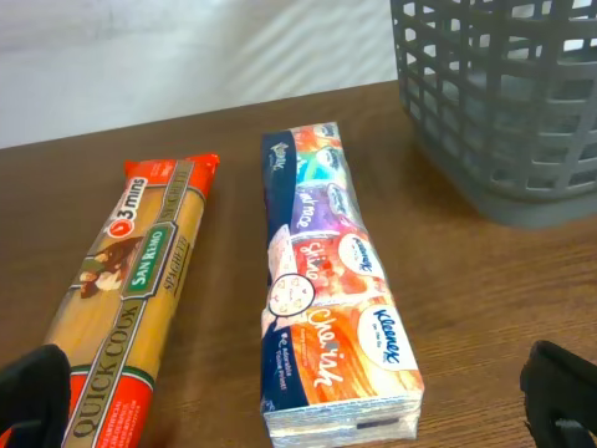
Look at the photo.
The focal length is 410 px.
farthest of the surface at column 506, row 327 and the surface at column 157, row 113 = the surface at column 157, row 113
farther one between the surface at column 46, row 281 and the surface at column 590, row 243 = the surface at column 46, row 281
range to the surface at column 526, row 311 = 0.255 m
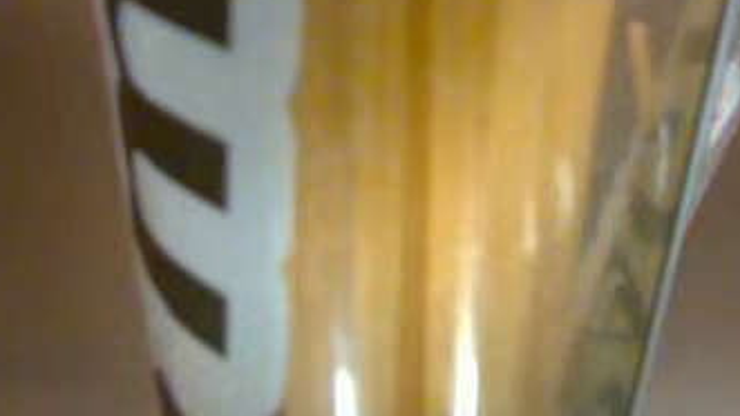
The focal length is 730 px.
range to the surface at column 70, row 403 = 0.238 m
